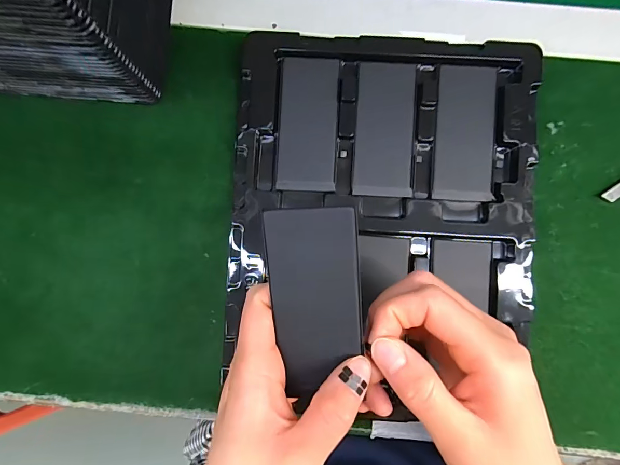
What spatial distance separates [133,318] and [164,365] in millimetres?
43

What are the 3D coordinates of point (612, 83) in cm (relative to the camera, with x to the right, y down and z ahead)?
(22.9, -11.3, 27.1)

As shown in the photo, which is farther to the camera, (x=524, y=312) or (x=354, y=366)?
(x=524, y=312)

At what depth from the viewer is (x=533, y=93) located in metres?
0.259

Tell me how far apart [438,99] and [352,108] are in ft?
0.210

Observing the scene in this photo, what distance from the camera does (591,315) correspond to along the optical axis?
270 millimetres

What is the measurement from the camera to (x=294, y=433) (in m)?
0.164

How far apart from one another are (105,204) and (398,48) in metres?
0.251

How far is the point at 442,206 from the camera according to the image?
10.47 inches

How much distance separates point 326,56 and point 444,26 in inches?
3.77

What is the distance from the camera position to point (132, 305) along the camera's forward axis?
0.909 feet

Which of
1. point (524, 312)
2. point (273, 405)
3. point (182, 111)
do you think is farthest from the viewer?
point (182, 111)

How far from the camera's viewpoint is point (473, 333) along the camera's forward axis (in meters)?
0.163

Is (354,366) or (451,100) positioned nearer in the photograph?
(354,366)

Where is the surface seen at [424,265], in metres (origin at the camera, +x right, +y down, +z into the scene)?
(0.083, 0.024, 0.264)

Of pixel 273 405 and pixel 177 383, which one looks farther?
pixel 177 383

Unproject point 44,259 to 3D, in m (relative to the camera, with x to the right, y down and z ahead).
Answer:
(-0.204, 0.020, 0.280)

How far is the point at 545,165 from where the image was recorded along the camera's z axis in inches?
10.72

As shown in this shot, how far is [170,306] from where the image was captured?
27.9 cm

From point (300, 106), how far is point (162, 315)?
0.622 feet

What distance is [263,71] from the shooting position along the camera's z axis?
269 millimetres

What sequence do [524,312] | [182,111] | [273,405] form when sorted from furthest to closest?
[182,111] → [524,312] → [273,405]
